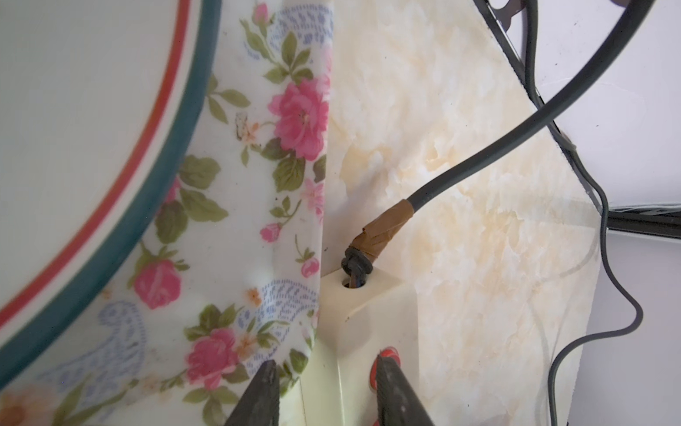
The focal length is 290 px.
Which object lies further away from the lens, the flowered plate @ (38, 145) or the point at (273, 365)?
the point at (273, 365)
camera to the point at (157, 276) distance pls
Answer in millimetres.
approximately 81 mm
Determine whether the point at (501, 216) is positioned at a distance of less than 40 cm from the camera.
yes
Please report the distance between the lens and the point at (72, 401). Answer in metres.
approximately 0.071 m
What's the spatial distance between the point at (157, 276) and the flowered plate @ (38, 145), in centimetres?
approximately 4.1 cm
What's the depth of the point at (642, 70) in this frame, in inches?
approximately 11.1 in
